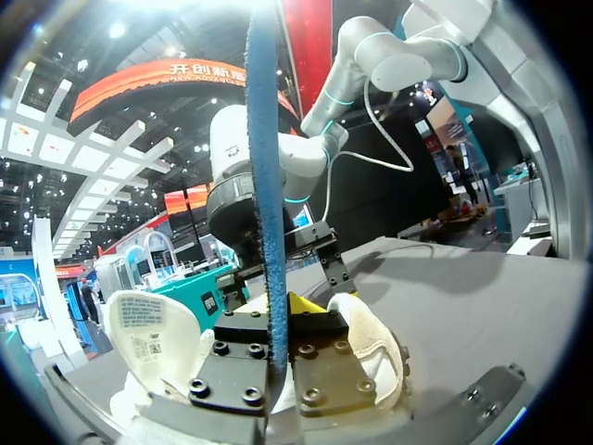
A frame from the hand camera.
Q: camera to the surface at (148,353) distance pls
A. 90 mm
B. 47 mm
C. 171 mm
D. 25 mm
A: A
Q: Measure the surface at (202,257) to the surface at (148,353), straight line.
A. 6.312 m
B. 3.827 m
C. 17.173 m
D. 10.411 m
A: A
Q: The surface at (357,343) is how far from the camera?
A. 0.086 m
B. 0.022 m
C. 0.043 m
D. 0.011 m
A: A
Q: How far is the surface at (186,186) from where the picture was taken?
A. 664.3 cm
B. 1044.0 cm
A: A
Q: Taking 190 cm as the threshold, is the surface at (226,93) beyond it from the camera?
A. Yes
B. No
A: A
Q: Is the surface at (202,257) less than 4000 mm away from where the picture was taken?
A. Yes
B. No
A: B
